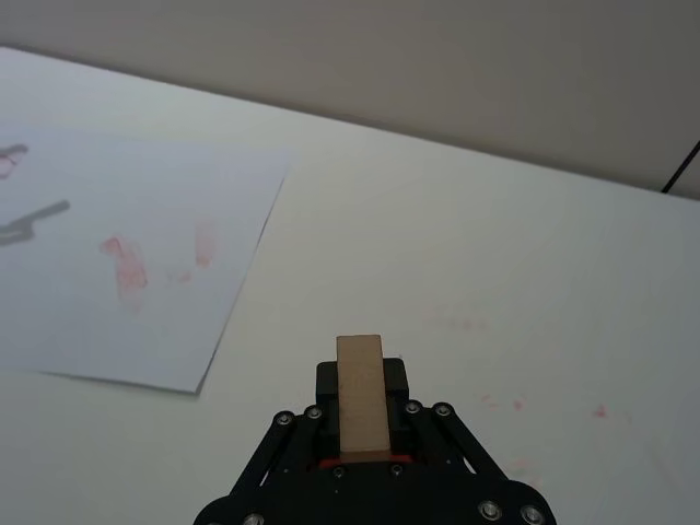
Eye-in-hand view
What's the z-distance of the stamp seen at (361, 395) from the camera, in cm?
The stamp seen at (361, 395) sits about 15.1 cm away.
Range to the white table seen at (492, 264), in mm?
It's about 296 mm away.
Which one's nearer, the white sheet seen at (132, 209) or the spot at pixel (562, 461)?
The spot at pixel (562, 461) is nearer the lens.
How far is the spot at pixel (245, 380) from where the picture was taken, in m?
Its depth is about 0.227 m.
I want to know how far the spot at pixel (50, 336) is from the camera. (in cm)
The depth is 23.7 cm.
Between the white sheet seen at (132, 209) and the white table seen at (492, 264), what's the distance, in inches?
Just about 10.0 in.
